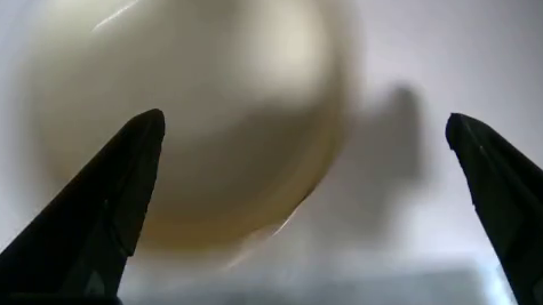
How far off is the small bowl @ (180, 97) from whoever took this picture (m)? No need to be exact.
Its depth is about 0.19 meters.
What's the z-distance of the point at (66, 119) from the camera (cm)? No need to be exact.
21 centimeters from the camera.
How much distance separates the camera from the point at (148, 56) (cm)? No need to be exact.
The camera is 20 centimeters from the point at (148, 56).
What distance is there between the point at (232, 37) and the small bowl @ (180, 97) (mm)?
That's roughly 41 millimeters.
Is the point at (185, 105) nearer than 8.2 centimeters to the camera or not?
no
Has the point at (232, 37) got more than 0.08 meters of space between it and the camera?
yes
